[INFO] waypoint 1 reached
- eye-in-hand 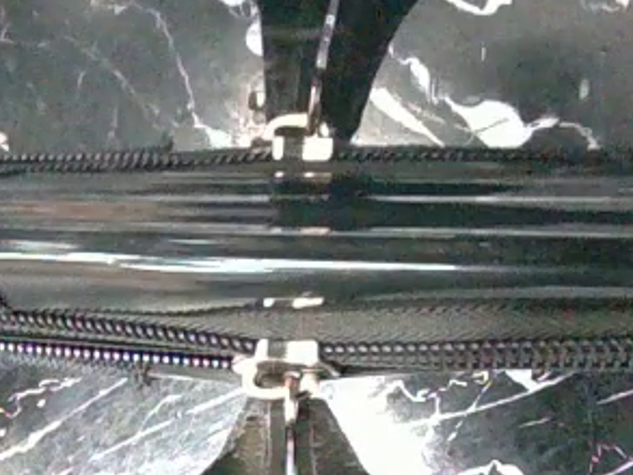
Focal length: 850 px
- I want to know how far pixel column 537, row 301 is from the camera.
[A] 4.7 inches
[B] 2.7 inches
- A
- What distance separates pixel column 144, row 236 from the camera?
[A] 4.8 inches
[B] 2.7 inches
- A
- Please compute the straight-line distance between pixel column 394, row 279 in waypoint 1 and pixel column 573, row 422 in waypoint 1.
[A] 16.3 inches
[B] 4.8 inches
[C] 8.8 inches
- B
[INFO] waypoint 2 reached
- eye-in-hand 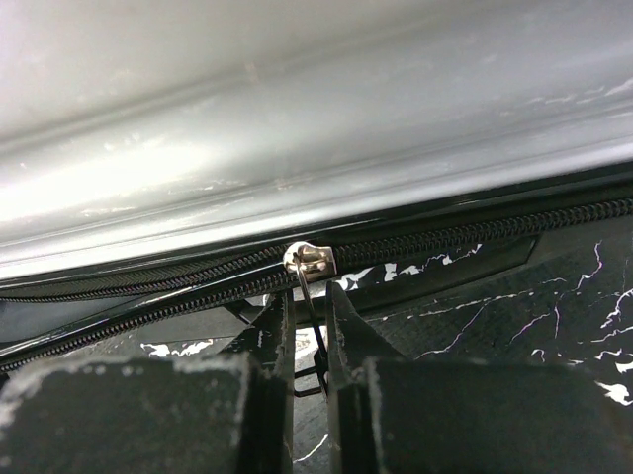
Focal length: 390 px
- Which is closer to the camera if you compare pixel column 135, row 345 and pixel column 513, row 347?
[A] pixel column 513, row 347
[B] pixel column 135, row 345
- A
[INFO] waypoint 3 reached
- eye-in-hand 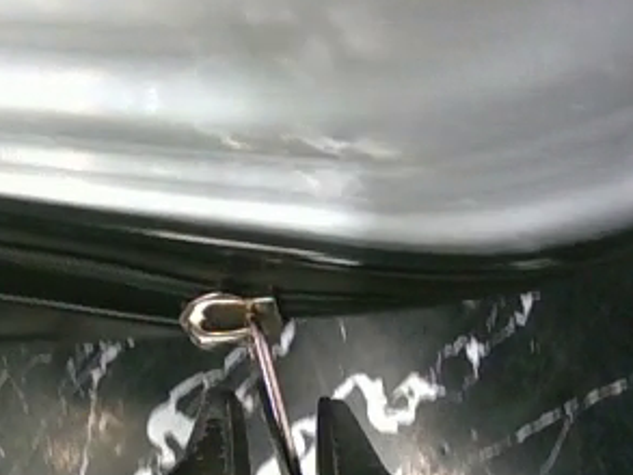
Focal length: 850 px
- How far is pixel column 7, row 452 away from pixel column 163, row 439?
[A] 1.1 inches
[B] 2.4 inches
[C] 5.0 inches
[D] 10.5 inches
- B
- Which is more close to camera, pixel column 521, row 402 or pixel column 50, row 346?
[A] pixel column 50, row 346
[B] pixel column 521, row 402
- B
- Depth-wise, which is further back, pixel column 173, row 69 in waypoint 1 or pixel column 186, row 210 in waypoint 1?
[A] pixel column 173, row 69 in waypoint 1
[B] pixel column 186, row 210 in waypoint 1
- A
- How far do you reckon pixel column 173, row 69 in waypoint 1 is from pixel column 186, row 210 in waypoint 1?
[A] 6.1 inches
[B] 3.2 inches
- A
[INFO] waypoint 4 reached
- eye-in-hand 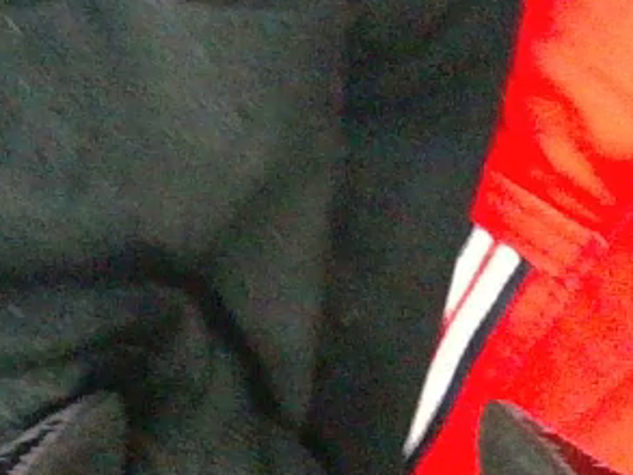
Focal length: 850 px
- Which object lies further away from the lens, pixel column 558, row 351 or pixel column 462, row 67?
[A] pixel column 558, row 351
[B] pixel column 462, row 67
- A
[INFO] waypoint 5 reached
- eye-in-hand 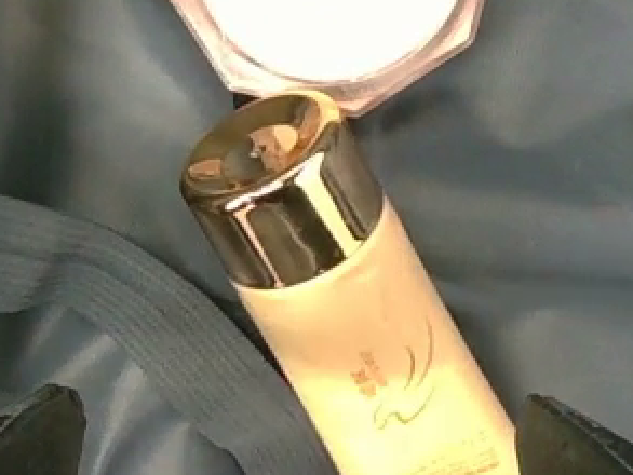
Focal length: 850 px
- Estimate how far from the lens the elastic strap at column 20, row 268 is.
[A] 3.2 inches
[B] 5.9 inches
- B
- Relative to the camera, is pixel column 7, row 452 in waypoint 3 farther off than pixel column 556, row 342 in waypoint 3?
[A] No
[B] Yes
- B
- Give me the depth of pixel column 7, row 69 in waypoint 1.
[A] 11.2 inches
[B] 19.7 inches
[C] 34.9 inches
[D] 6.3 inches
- A
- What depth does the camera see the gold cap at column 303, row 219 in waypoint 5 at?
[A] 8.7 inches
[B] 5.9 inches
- B
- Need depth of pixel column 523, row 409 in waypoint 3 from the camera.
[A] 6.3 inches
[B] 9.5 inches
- B
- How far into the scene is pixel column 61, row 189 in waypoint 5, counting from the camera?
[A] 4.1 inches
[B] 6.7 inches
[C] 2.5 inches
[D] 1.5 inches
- B
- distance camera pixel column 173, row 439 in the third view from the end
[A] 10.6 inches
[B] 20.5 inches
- A
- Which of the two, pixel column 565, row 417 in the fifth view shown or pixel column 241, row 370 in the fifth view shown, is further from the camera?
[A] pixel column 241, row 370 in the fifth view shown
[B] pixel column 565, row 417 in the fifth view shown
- A
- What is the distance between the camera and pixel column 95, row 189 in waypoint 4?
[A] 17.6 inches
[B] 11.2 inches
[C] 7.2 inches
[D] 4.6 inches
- D
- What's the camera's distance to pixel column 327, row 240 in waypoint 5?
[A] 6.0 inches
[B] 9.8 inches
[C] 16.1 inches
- A
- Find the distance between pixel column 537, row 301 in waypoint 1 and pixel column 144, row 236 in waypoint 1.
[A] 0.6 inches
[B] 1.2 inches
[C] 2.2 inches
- C
